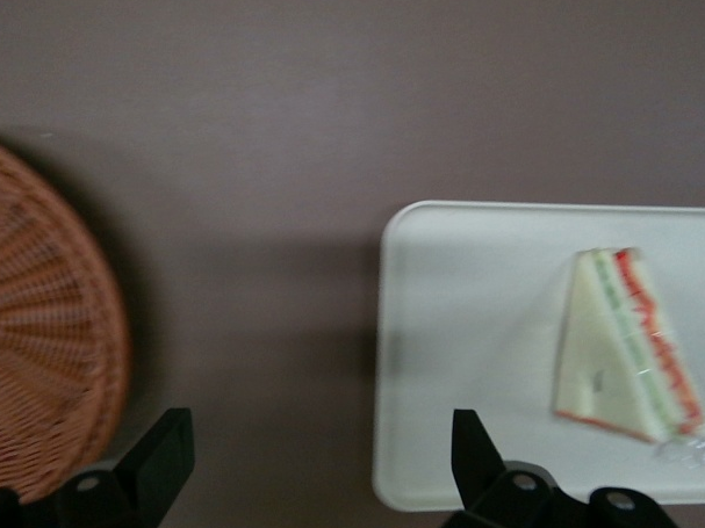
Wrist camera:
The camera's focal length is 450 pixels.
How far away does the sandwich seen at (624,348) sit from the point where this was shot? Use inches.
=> 12.5 in
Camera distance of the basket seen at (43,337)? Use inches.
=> 13.1 in
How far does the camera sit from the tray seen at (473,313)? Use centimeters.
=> 36.0 cm
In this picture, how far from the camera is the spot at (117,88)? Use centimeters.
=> 31.6 cm
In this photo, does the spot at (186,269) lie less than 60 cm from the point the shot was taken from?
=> yes
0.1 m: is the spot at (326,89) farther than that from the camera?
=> yes
